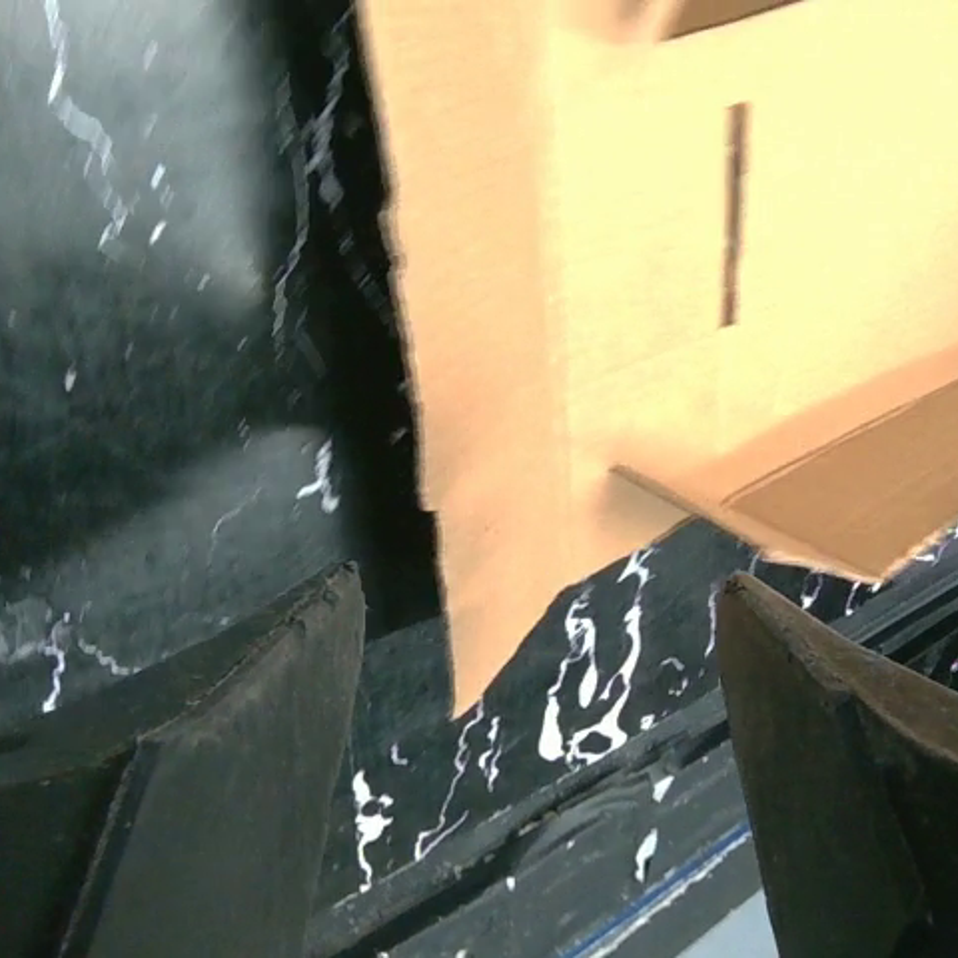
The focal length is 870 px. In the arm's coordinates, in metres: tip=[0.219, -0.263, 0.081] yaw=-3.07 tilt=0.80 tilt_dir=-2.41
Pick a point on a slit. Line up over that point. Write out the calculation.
Slit: pixel (737, 110)
Spot straight below the gripper: (362, 477)
Gap right in the picture ≈ 0.111 m
Gap up in the picture ≈ 0.075 m
Picture right, in the arm's axes = (cos(yaw), sin(yaw)) = (cos(-3.07), sin(-3.07)) = (-0.997, -0.072)
Picture up, in the arm's axes = (-sin(yaw), cos(yaw)) = (0.072, -0.997)
Move = gap right × picture right + gap up × picture up = 0.111 × (-0.997, -0.072) + 0.075 × (0.072, -0.997) = (-0.105, -0.083) m
New position = tip + move = (0.219, -0.263) + (-0.105, -0.083) = (0.114, -0.346) m
Length of the move = √((-0.105)² + (-0.083)²) = 0.134 m
Lined up to begin with (within 0.02 m)? 0.134 ≥ 0.02, so no
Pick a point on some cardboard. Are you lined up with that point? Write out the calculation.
Cardboard: pixel (821, 240)
Spot straight below the gripper: (362, 477)
Gap right in the picture ≈ 0.156 m
Gap up in the picture ≈ 0.039 m
Picture right, in the arm's axes = (cos(yaw), sin(yaw)) = (cos(-3.07), sin(-3.07)) = (-0.997, -0.072)
Picture up, in the arm's axes = (-sin(yaw), cos(yaw)) = (0.072, -0.997)
Move = gap right × picture right + gap up × picture up = 0.156 × (-0.997, -0.072) + 0.039 × (0.072, -0.997) = (-0.153, -0.050) m
New position = tip + move = (0.219, -0.263) + (-0.153, -0.050) = (0.066, -0.313) m
Length of the move = √((-0.153)² + (-0.050)²) = 0.161 m
Lined up (within 0.02 m)? 0.161 ≥ 0.02, so no
